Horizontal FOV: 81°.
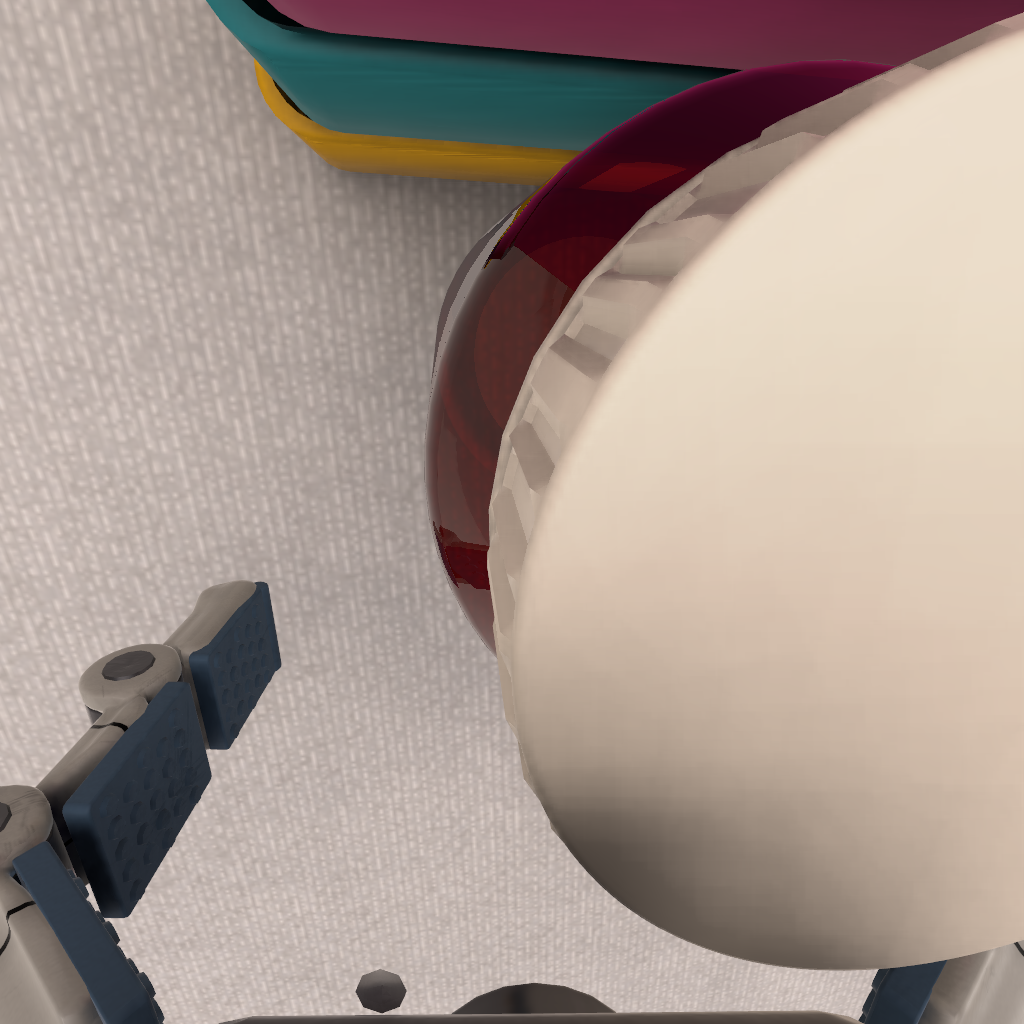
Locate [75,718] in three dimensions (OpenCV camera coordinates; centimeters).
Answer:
(-14.5, 6.8, 19.8)

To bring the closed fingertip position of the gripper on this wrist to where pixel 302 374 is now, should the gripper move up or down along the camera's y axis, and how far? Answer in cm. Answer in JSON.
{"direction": "up", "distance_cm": 6.3}

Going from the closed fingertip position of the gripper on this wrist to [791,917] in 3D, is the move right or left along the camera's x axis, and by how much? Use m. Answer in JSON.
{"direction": "right", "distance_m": 0.024}

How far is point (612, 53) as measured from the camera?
6.3cm

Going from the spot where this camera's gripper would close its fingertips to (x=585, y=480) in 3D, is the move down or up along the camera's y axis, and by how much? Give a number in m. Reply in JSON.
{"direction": "up", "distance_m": 0.027}

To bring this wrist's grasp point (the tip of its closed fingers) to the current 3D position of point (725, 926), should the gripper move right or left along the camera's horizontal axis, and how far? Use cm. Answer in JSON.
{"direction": "right", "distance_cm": 1.8}

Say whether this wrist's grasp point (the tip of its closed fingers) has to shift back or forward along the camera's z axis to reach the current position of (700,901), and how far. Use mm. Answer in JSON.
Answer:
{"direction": "back", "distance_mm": 91}

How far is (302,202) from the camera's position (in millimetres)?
149

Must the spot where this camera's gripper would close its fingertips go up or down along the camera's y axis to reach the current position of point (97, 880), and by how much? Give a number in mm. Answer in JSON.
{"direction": "down", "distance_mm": 25}

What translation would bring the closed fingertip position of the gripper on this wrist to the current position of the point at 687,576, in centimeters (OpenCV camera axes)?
(1.1, -2.1, -10.2)

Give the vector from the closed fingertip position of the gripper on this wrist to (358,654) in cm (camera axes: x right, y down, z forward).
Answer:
(-5.1, 2.2, 6.2)

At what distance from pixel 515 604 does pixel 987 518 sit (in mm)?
29

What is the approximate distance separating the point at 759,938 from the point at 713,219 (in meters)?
0.055

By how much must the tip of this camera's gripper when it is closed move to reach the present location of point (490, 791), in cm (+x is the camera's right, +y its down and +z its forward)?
(-0.8, 8.2, 9.2)

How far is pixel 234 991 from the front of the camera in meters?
0.257

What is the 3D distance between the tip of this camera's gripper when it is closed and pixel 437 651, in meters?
0.073

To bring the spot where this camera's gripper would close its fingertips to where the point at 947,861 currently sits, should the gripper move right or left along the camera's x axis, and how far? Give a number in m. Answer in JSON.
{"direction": "right", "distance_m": 0.036}

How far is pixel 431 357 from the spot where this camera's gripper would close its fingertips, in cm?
7.7

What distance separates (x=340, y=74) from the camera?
0.071 metres
